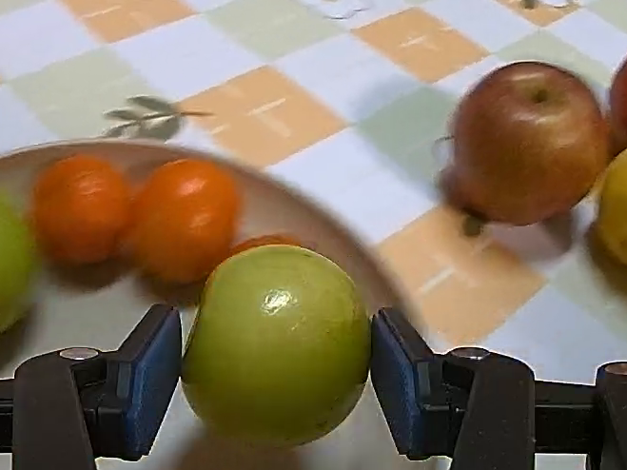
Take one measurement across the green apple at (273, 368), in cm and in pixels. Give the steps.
Physical size ≈ 4.3 cm
Edges: (251, 441), (310, 249)
Size in pixels = sqrt((310 - 251)^2 + (441 - 249)^2) = 201 px
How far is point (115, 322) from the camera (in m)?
0.226
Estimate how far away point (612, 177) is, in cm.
25.7
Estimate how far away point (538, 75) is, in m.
0.266
